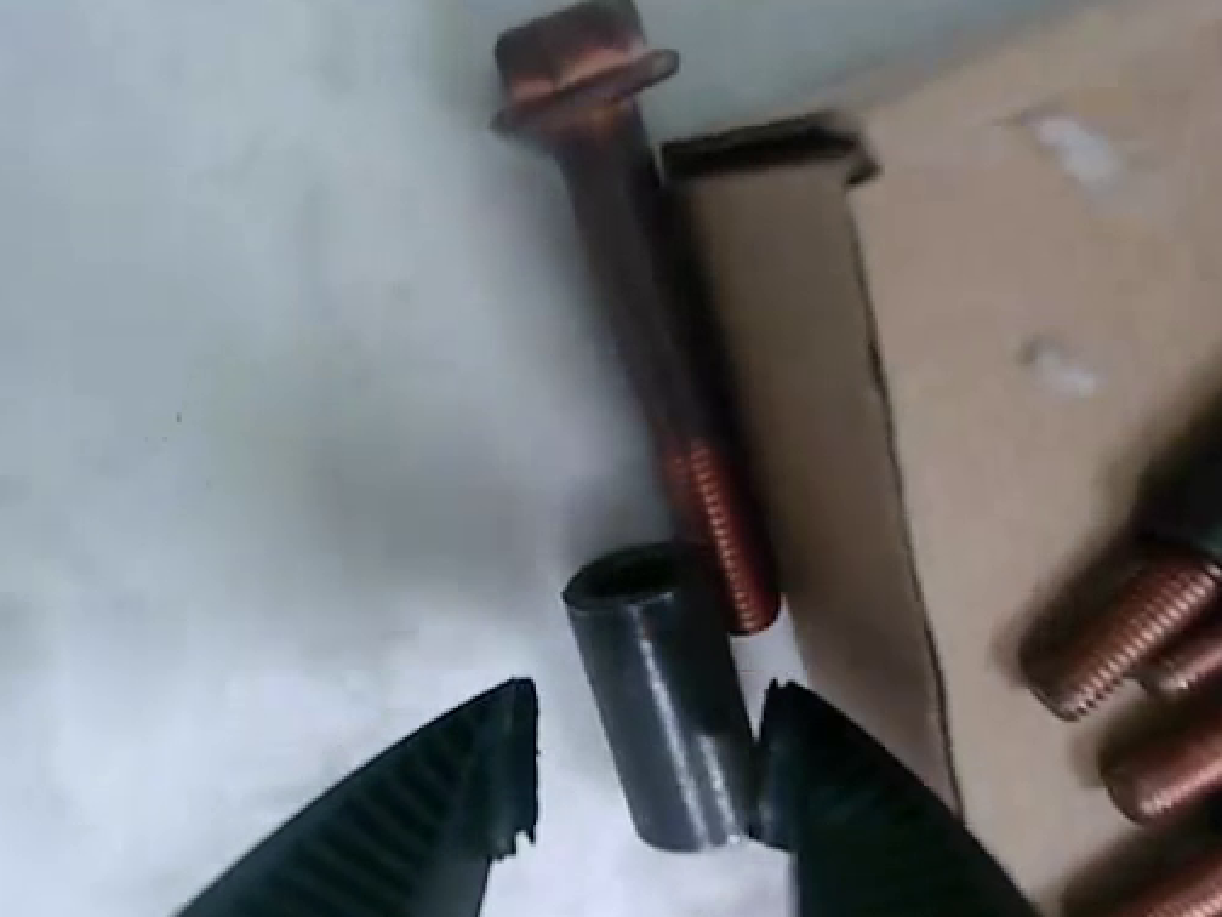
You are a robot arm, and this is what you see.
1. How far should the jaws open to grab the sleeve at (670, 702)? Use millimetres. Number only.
17
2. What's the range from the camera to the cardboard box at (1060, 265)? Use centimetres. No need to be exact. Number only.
14
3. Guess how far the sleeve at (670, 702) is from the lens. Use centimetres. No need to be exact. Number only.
13
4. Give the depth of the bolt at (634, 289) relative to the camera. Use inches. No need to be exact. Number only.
5
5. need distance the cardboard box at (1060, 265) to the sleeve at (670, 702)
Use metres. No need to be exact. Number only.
0.08
